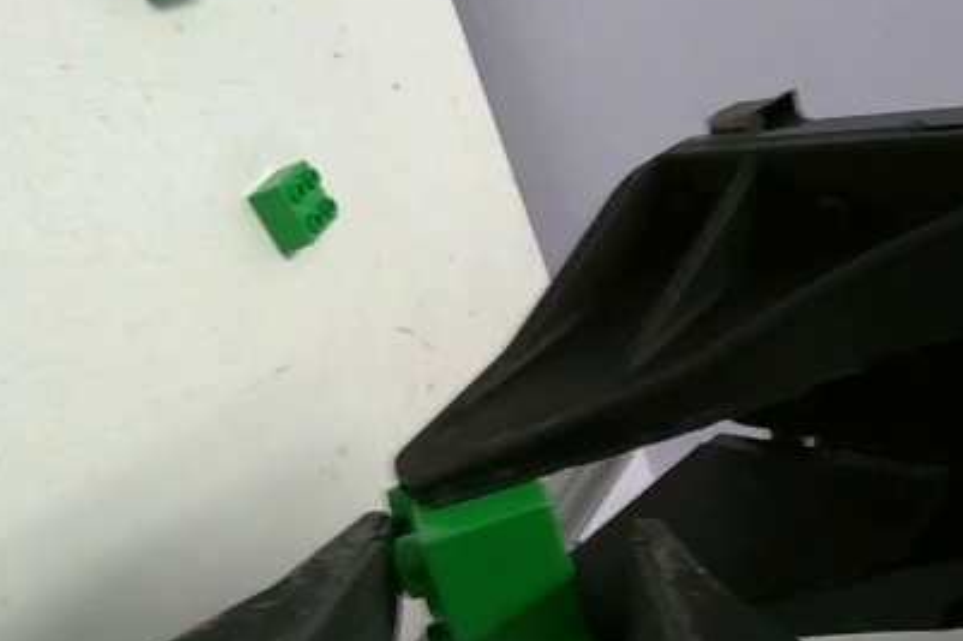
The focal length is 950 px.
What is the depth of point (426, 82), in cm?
63.1
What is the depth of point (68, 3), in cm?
36.6
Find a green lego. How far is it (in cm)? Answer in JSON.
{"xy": [493, 572], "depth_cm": 13.2}
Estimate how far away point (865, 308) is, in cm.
12.8
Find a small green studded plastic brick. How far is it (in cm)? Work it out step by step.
Pixel: (294, 207)
Opposite edges: (273, 173), (317, 239)
Apparent size = √((317 − 273)² + (239 − 173)²) = 79 px
Physical size ≈ 3.6 cm
Depth = focal length × physical size ÷ apparent size = 950 × 3.6 ÷ 79 = 43.3 cm
